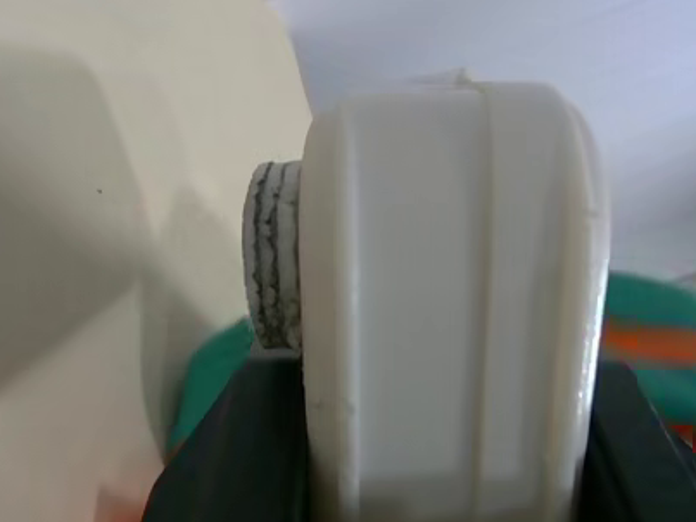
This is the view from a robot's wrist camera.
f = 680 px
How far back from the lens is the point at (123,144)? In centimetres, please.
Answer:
Depth: 27.3cm.
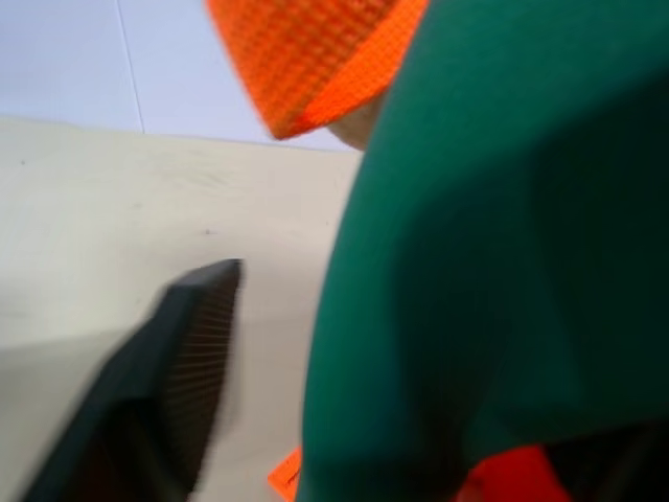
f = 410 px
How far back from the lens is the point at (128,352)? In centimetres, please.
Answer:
Depth: 6.5cm.
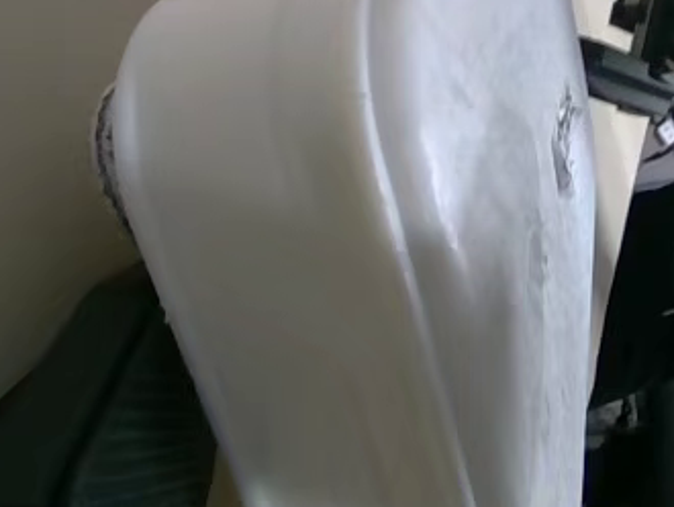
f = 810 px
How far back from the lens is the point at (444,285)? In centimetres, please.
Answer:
Depth: 6.5cm.
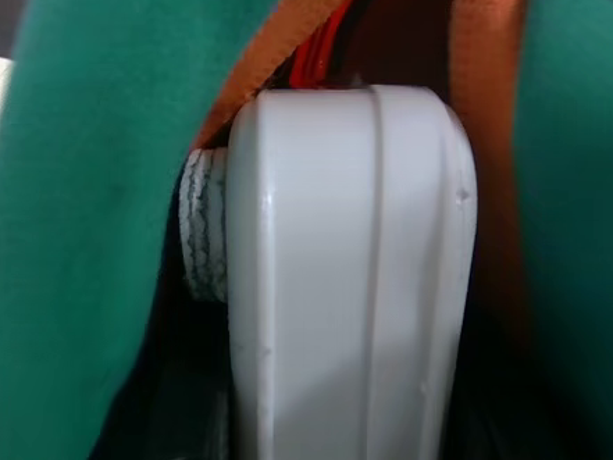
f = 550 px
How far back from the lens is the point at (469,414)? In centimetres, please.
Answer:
Depth: 6.0cm.
